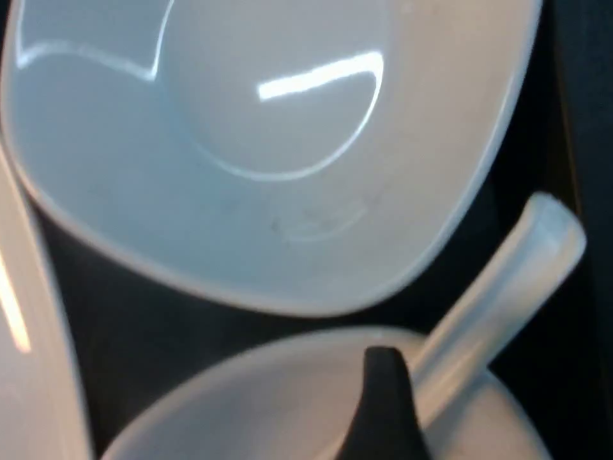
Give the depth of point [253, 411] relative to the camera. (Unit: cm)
17.0
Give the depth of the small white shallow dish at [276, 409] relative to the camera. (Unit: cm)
17.0
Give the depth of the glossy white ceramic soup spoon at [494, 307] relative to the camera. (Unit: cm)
12.9
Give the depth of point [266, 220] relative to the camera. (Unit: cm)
16.3
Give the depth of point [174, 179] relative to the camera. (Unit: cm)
16.4
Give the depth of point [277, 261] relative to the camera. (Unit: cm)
15.8
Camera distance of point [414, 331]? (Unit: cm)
16.7
